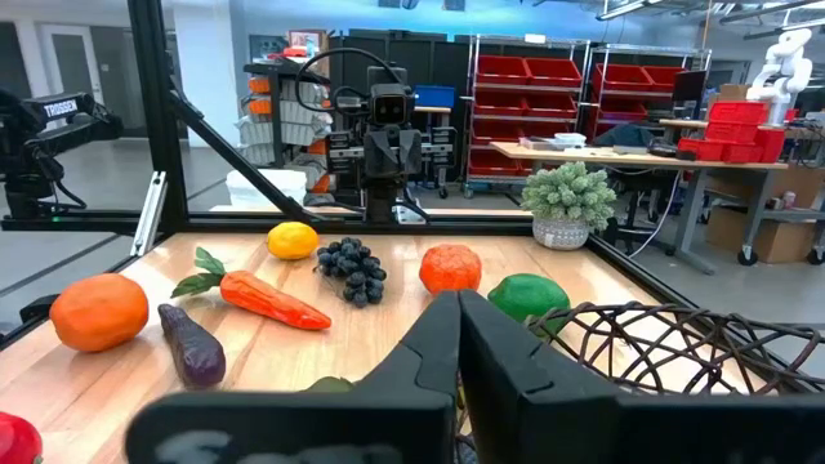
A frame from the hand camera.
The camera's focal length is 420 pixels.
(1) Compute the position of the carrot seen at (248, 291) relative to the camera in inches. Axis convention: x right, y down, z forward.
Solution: (-7.3, 2.5, 18.2)
